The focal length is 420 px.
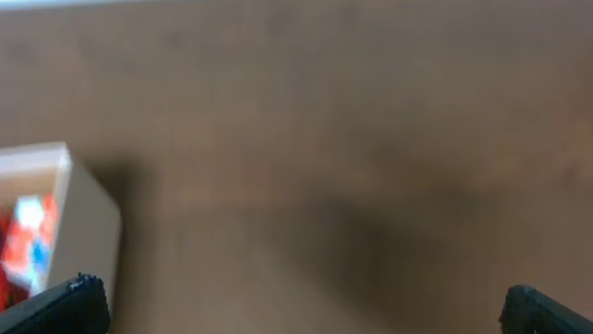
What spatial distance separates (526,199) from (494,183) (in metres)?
0.029

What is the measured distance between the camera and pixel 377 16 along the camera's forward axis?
522 millimetres

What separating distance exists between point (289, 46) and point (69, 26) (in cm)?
28.8

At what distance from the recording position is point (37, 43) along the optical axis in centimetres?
52.4

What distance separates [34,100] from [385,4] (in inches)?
17.06

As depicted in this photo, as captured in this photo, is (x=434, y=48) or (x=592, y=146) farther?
(x=434, y=48)

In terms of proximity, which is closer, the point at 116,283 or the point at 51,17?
the point at 116,283

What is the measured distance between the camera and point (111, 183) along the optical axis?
1.338 ft

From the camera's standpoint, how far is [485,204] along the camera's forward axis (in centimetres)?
37.6

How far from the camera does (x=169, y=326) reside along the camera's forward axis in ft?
1.092

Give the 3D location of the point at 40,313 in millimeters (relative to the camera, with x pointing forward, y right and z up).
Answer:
(79, -48, -27)

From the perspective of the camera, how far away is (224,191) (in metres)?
0.397

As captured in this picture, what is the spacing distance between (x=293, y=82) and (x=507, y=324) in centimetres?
39.9

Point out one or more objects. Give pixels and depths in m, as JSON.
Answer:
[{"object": "container", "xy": [85, 229], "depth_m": 0.314}]

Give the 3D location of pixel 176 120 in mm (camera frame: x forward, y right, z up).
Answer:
(446, -127, 50)

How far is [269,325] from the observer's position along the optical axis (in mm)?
330

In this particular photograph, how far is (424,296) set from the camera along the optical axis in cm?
33.5

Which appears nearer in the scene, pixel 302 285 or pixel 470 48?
pixel 302 285
